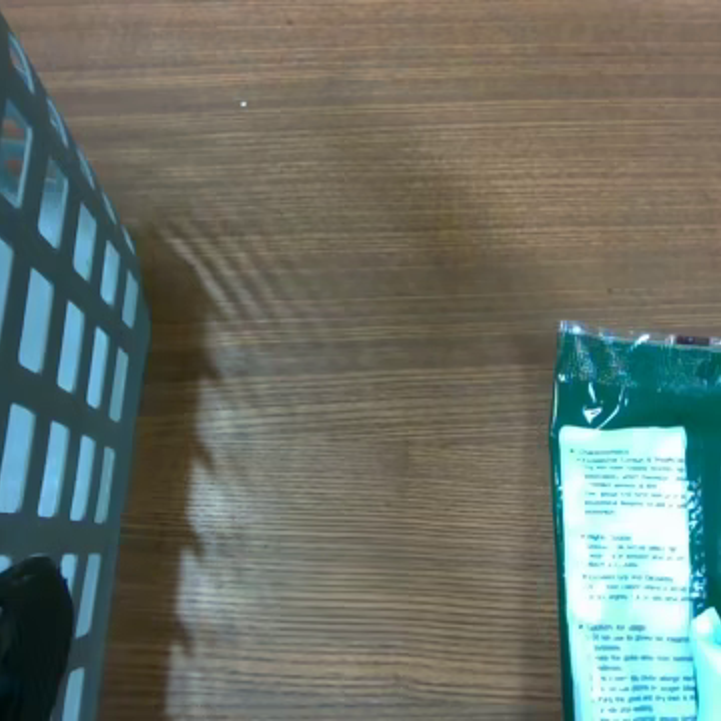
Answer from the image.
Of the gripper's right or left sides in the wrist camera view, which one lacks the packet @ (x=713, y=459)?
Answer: left
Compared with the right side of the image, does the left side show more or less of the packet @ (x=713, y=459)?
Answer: less
